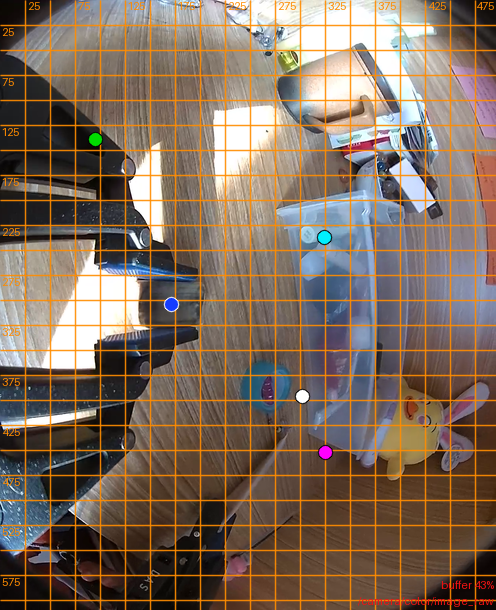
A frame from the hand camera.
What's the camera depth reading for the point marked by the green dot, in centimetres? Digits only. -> 4.9
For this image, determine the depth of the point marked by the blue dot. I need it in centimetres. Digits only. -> 11.5
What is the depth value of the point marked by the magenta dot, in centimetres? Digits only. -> 29.8
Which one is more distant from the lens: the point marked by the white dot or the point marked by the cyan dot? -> point marked by the white dot
